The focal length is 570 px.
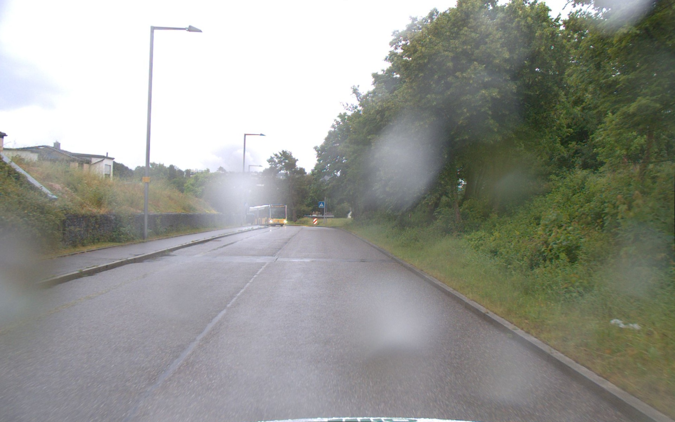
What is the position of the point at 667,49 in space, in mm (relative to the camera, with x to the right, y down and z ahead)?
(5327, -2479, 9324)

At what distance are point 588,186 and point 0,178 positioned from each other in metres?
16.2

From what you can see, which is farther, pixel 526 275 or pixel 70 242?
pixel 70 242

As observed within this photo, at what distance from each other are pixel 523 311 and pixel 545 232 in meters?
4.22

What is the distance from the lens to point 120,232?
2038 cm

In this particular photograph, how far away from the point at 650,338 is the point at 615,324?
2.64 ft

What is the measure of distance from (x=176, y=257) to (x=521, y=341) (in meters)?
12.1

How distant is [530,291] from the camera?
8.78 meters

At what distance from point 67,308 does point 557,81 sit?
54.0 ft

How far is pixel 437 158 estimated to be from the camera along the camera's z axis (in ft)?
70.5

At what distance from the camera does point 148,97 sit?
73.9 ft

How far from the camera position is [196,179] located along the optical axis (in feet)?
249

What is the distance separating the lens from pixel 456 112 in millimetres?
19354

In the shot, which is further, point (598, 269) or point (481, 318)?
point (598, 269)

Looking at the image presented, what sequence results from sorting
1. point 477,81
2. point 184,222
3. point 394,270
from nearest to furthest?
point 394,270 → point 477,81 → point 184,222

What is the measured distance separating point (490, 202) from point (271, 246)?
343 inches

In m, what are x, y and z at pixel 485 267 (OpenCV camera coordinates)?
(2.95, 1.19, 11.75)

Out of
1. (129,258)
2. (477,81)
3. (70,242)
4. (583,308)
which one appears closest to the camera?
(583,308)

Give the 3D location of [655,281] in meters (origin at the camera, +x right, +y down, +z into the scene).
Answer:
(4.02, 0.91, 7.30)

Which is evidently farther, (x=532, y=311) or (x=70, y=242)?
(x=70, y=242)

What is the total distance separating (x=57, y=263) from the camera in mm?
13194

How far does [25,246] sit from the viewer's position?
13.7 metres

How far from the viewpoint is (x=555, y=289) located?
8452 mm
